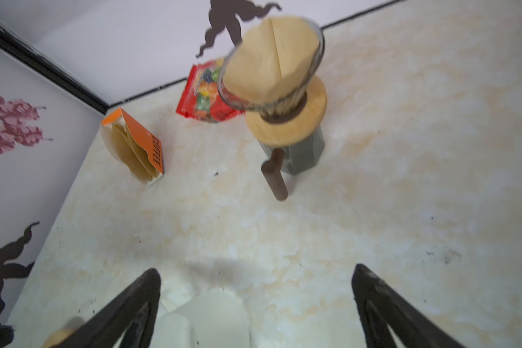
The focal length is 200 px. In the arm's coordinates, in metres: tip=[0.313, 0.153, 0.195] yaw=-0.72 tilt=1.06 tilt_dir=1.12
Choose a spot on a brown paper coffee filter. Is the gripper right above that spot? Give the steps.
Brown paper coffee filter: at (271, 57)
Spot straight below the gripper: (316, 282)
Gap right in the image ≈ 0.009 m, after correcting for the viewing angle (in raw pixels, the point is left of the landing spot)
Gap up in the image ≈ 0.202 m
Image right, in the arm's axes = (cos(yaw), sin(yaw)) = (cos(-0.72), sin(-0.72)) = (0.752, -0.659)
Image up, in the arm's axes = (-sin(yaw), cos(yaw)) = (0.659, 0.752)
Move = gap right * image right + gap up * image up = 0.009 * (0.752, -0.659) + 0.202 * (0.659, 0.752) = (0.140, 0.146) m
New position = tip + move = (0.313, 0.153) + (0.140, 0.146) = (0.453, 0.299) m
Length of the move = sqrt(0.140^2 + 0.146^2) = 0.202 m
Lined up (within 0.02 m)? 0.202 >= 0.02, so no
